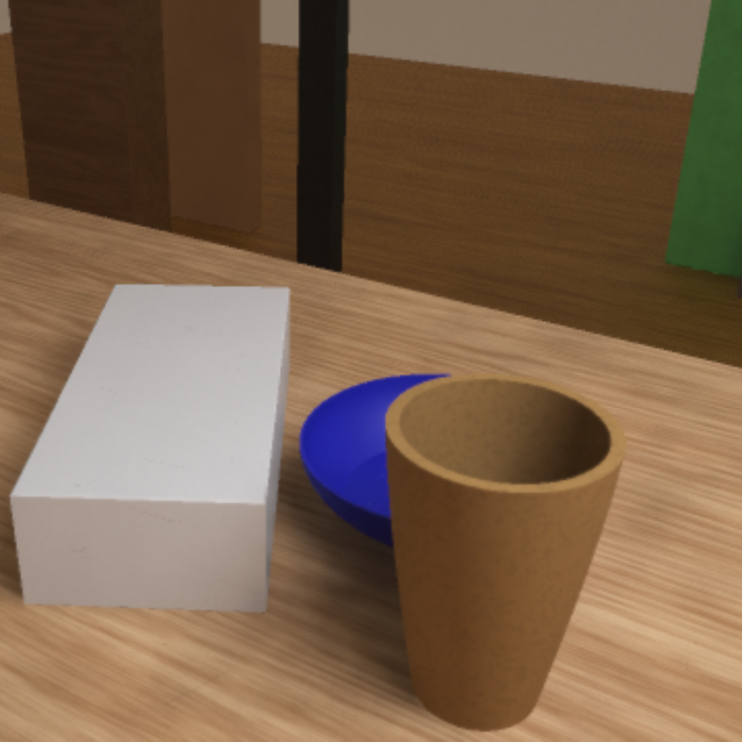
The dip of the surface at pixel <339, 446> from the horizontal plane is 47°.
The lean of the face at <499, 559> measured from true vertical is 6°.
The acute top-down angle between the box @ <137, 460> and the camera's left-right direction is 89°.
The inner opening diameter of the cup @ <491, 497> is 2.4 inches.
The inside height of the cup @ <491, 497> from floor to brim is 3.7 inches.
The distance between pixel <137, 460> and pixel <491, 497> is 6.0 inches.
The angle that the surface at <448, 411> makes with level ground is 86°.
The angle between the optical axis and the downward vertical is 63°.
